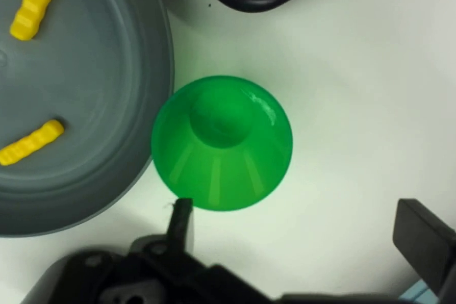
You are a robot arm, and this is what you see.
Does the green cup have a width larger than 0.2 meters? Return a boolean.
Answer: False
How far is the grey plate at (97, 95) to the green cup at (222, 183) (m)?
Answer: 0.116 meters
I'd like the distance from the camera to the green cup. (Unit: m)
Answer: 0.231 meters
